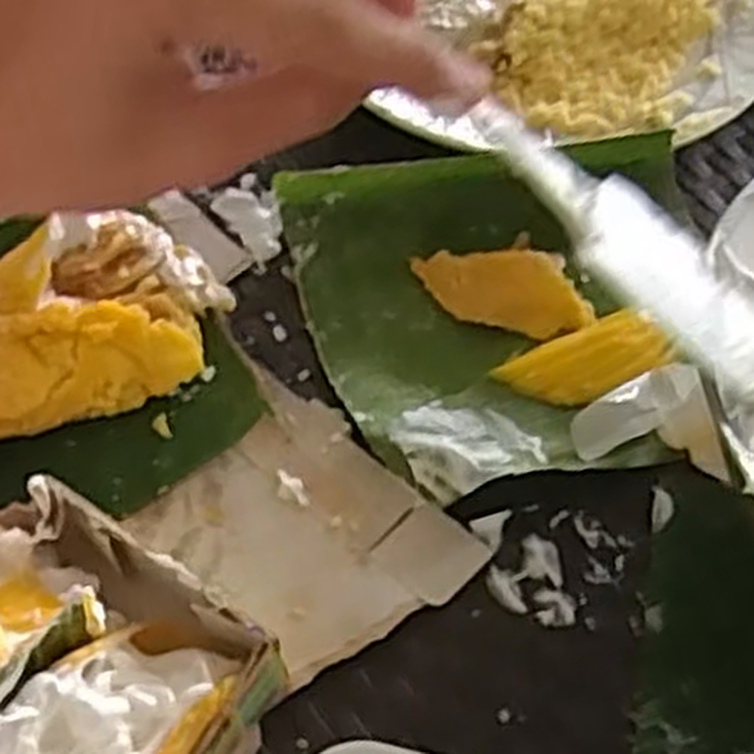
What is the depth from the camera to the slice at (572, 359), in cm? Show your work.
Edges: (518, 394), (660, 331)
Physical size across the line of sight ≈ 6.1 cm
Apparent size = √((660 - 518)² + (394 - 331)²) = 155 px
Focal length ≈ 1150 px
Depth = focal length · physical size / apparent size = 1150 · 6.1 / 155 = 45.3 cm
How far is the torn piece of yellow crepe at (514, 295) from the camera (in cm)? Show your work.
Edges: (411, 262), (594, 311)
Physical size across the line of sight ≈ 7.6 cm
Apparent size = √((594 - 411)² + (311 - 262)²) = 189 px
Depth = focal length · physical size / apparent size = 1150 · 7.6 / 189 = 46.2 cm
